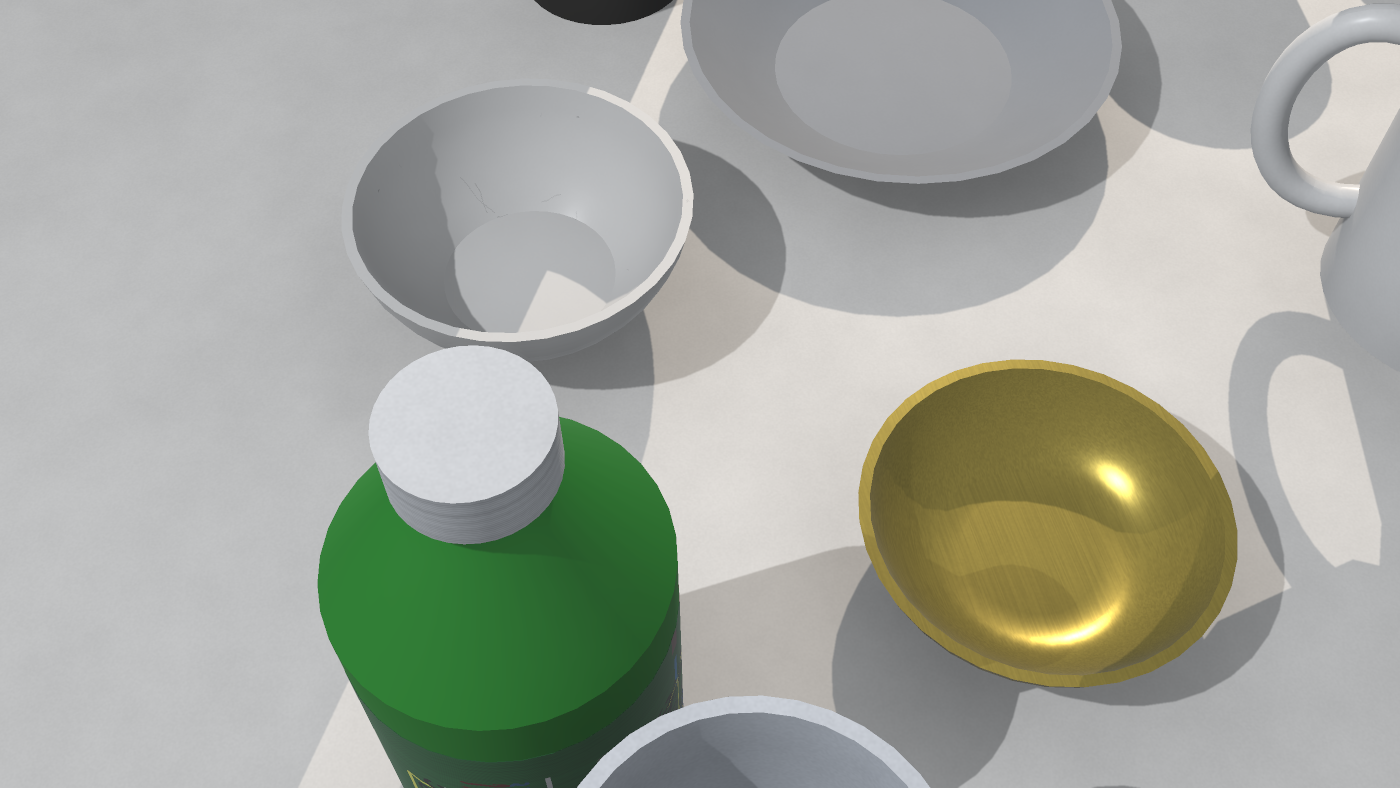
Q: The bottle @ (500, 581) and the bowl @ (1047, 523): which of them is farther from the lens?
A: bowl
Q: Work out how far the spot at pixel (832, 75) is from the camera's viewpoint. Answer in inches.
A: 19.1
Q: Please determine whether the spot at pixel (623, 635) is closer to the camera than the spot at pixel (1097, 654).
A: yep
